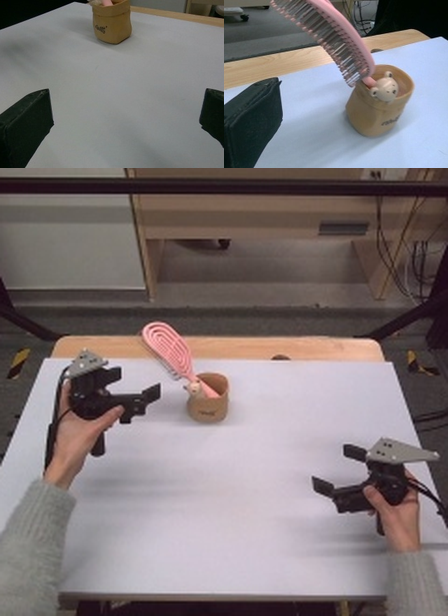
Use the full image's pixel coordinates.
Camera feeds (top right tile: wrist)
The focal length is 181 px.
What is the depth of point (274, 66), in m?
0.367
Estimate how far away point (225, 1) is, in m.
1.097
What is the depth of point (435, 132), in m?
0.286
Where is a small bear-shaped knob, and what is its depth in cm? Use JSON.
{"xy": [384, 88], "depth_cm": 19.7}
